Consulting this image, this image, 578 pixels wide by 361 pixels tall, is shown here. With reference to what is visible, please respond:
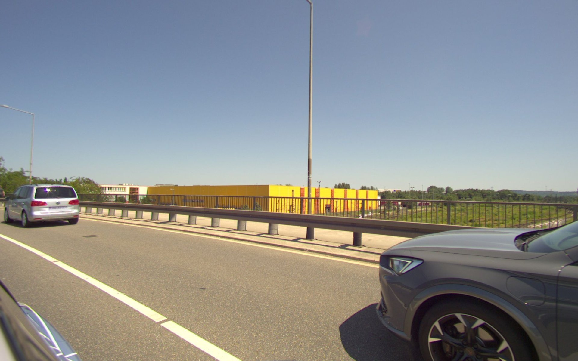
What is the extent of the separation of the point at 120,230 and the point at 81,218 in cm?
201

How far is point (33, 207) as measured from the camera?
1076cm

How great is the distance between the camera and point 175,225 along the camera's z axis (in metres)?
11.3

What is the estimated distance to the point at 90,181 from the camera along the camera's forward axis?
6534 cm

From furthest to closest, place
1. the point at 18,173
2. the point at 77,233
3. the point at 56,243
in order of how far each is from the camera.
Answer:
the point at 18,173 → the point at 77,233 → the point at 56,243

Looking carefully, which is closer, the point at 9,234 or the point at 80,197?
the point at 9,234

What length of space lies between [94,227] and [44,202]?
191cm

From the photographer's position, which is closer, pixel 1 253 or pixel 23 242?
pixel 1 253

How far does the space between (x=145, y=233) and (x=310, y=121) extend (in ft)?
22.9

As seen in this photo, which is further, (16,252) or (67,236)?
(67,236)

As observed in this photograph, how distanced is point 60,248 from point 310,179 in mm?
7791

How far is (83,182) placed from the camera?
6593 centimetres

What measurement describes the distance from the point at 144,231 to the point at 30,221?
167 inches

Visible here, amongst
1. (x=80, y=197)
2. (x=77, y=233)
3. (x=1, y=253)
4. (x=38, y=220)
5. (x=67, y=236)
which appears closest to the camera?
(x=1, y=253)

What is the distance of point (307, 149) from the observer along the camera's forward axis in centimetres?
1149

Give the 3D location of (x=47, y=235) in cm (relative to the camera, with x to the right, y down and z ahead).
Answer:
(-769, 176, 974)

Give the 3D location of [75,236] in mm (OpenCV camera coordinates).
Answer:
(-6558, 1742, 9405)

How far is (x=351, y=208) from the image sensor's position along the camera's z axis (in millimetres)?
9870

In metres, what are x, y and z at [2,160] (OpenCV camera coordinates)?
(-46.93, -3.13, 49.90)

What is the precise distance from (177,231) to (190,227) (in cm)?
63

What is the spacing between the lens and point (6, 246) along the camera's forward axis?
7822 mm

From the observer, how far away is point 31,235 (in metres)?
9.74

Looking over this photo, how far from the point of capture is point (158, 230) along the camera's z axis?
10.7 m
